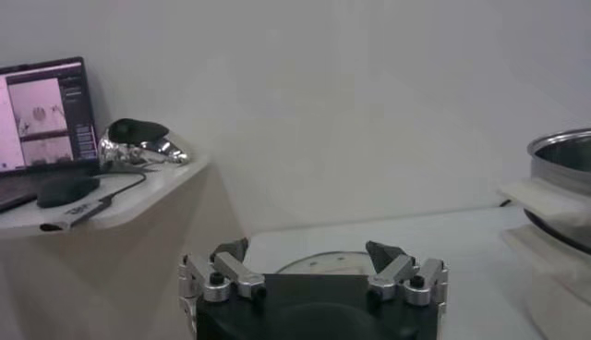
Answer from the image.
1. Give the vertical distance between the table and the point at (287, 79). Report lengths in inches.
13.3 inches.
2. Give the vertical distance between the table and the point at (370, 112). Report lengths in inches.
9.7 inches.
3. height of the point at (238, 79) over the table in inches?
13.9 inches.
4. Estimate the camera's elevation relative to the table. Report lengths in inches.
13.4 inches.
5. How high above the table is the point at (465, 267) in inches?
0.0 inches.
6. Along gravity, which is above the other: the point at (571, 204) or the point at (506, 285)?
The point at (571, 204).
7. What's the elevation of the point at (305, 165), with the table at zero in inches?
5.7 inches.
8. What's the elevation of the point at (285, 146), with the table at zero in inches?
7.6 inches.
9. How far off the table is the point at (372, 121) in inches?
8.9 inches.
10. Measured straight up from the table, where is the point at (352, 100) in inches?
10.9 inches.
